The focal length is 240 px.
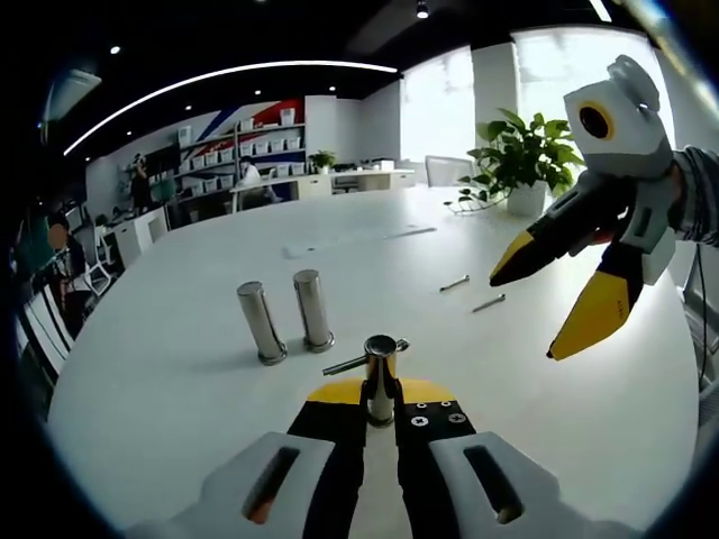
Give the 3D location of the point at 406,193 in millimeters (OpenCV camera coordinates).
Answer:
(133, -348, 968)

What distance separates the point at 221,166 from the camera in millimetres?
3812

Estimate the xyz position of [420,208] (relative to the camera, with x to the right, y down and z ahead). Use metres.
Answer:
(0.135, -0.199, 0.678)

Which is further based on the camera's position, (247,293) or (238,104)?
(238,104)

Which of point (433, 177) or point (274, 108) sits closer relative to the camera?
point (433, 177)

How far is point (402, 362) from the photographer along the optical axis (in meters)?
0.172

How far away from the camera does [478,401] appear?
134 millimetres

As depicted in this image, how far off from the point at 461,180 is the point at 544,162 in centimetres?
29.4

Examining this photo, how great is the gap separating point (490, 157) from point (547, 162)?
0.184 metres

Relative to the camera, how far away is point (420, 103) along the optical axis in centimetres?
315.9

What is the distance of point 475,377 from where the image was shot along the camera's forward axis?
152mm

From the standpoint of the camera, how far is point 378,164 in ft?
11.419

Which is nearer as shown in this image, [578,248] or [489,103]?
[578,248]

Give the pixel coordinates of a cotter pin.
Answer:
(351, 362)

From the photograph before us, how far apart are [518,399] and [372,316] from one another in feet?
0.492

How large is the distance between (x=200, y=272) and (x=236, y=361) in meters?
0.247

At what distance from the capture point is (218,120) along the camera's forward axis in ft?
11.532

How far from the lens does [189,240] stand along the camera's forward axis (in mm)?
506
